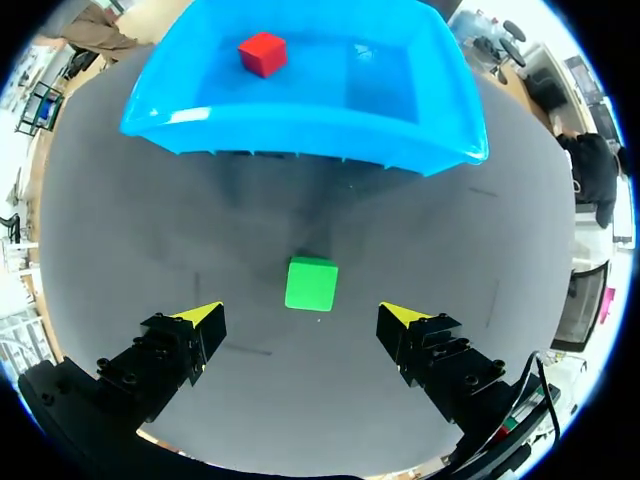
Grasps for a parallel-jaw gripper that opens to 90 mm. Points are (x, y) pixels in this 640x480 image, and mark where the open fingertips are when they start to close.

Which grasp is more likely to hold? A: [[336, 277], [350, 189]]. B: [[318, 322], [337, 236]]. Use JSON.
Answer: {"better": "B", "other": "finger_hits_object"}

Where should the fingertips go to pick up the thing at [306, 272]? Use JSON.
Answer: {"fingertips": [[274, 276], [347, 280]]}

